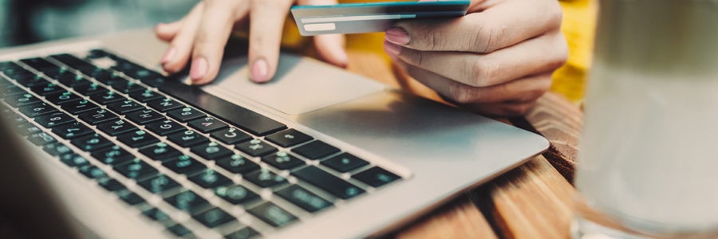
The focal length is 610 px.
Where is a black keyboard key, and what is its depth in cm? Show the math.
Pixel: (223, 109)
Edge pixels: (163, 85), (284, 128)
Size in the image = sqrt((284 - 163)^2 + (128 - 85)^2) = 128 px
Physical size: about 7.5 cm
Depth = focal length * physical size / size in the image = 610 * 7.5 / 128 = 35.7 cm
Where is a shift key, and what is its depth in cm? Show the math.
Pixel: (328, 182)
Edge pixels: (294, 171), (360, 193)
Size in the image = sqrt((360 - 294)^2 + (193 - 171)^2) = 70 px
Physical size: about 3.1 cm
Depth = focal length * physical size / size in the image = 610 * 3.1 / 70 = 27.0 cm
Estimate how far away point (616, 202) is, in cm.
24.9
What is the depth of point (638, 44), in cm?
22.8
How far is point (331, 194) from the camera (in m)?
0.26
